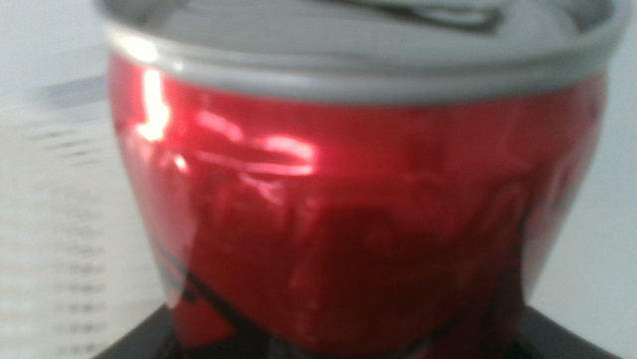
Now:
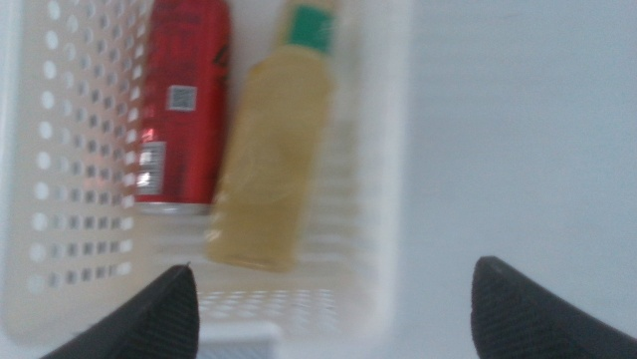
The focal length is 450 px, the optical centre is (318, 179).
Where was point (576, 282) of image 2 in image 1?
out of view
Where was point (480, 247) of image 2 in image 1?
out of view
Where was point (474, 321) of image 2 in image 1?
on the gripper
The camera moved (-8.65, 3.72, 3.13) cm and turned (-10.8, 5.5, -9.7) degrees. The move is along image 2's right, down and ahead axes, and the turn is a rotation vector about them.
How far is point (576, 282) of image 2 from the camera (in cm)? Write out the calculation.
Match in image 1: out of view, so can't triangulate
Depth by eye ≈ 34.3 cm
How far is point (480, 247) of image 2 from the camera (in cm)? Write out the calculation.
Match in image 1: out of view, so can't triangulate
Depth by eye ≈ 34.5 cm
